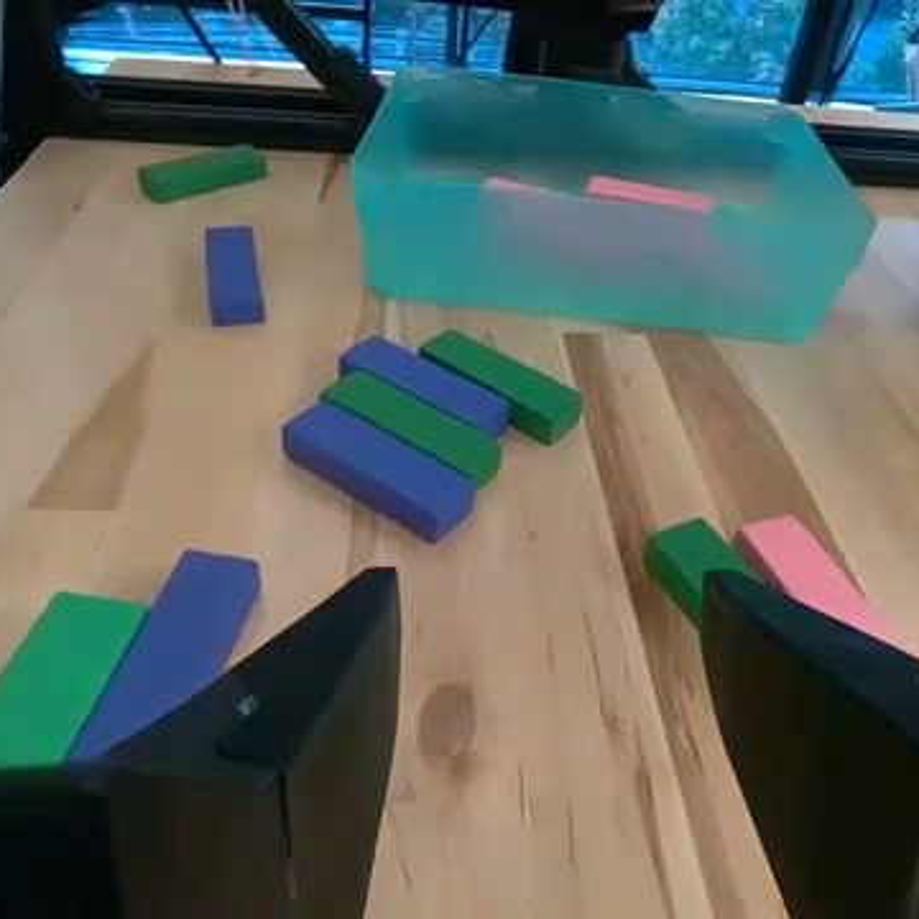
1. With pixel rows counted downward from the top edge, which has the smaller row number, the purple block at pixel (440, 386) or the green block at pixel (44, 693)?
the purple block
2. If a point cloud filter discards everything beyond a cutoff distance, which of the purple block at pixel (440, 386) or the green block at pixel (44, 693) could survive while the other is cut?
the green block
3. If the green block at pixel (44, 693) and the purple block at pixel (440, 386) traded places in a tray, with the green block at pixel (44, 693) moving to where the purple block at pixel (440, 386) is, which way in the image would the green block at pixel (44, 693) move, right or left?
right
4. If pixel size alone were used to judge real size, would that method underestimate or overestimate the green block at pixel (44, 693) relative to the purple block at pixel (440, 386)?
overestimate
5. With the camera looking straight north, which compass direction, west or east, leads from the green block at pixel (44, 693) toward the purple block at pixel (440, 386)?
east
